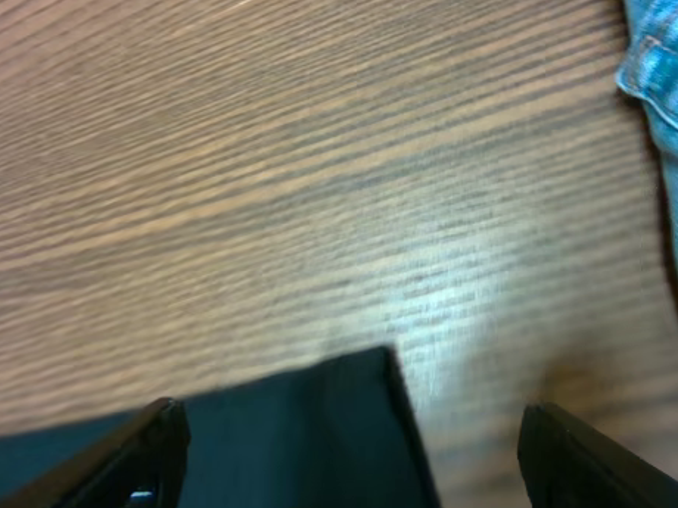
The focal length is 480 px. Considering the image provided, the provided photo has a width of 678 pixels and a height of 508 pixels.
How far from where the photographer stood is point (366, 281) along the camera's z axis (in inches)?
5.93

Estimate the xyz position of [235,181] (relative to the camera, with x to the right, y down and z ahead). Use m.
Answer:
(-0.037, -0.026, 0.172)

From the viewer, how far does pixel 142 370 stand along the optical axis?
16.9cm

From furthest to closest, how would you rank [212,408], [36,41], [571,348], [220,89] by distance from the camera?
[36,41] > [220,89] > [212,408] > [571,348]

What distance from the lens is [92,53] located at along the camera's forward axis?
20.6cm

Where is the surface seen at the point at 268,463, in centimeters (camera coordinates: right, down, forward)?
(-2.2, 6.5, 14.9)

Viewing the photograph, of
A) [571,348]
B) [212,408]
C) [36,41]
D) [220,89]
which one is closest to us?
[571,348]

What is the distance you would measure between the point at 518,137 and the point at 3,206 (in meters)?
0.206

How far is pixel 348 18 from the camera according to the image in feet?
0.561

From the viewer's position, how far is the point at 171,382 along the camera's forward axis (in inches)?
6.49

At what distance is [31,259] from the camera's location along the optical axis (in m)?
0.194

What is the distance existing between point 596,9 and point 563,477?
0.139m

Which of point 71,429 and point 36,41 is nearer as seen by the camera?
point 71,429

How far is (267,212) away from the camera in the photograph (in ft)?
0.544

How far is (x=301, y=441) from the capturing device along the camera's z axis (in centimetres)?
14.7

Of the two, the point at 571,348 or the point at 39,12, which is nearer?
the point at 571,348

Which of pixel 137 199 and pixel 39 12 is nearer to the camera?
pixel 137 199

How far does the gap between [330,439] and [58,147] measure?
0.162 metres

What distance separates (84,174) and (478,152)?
0.501 ft

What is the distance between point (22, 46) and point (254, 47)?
0.120 meters

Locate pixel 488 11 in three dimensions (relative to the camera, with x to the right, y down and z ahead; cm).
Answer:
(5.0, -8.0, 15.5)

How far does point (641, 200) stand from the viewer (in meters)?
0.131

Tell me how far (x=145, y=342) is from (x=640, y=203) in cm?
16.5
